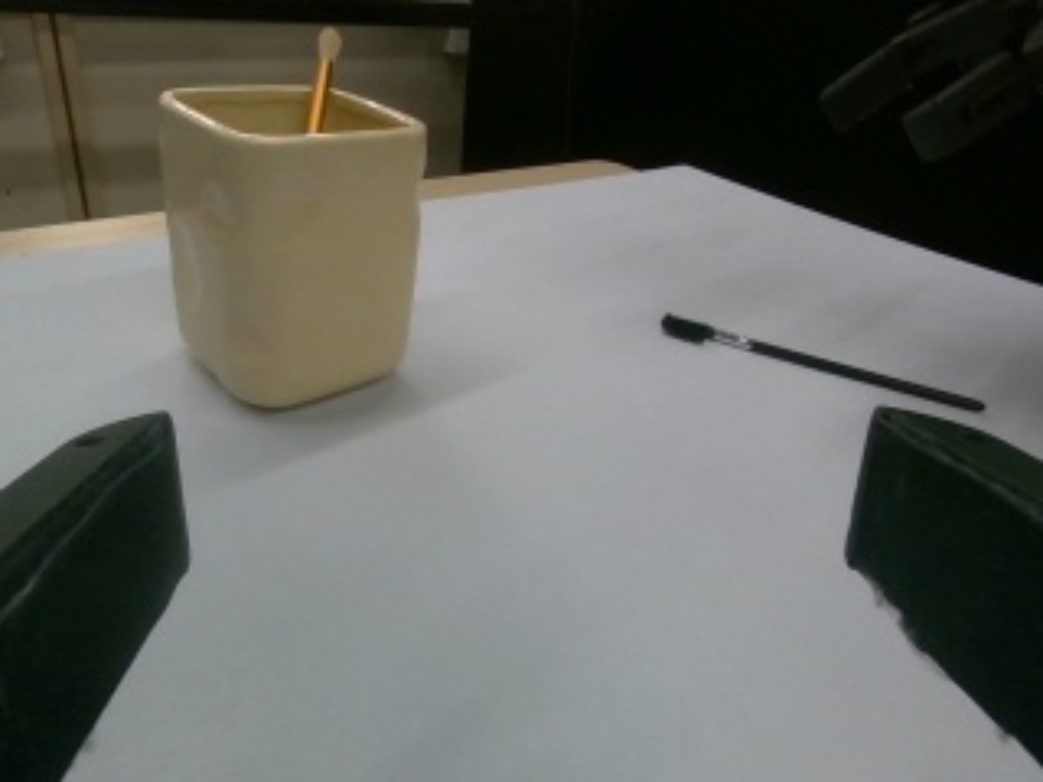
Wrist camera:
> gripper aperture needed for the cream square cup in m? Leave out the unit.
0.096
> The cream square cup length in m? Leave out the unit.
0.137
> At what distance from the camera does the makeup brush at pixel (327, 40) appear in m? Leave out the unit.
0.300
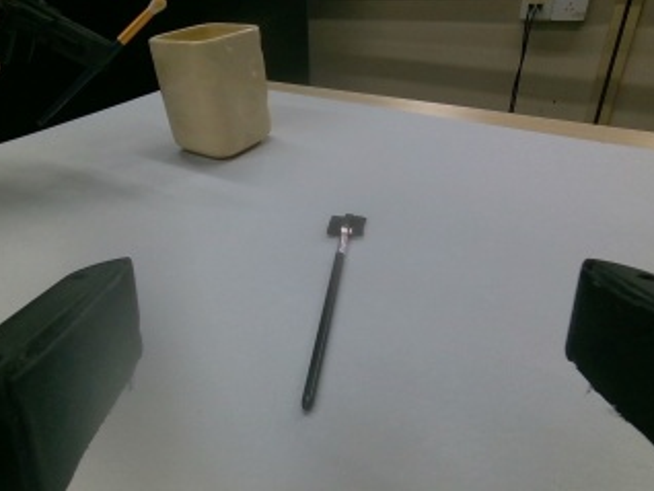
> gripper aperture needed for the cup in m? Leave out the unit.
0.098
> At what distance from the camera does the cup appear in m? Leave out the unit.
0.381
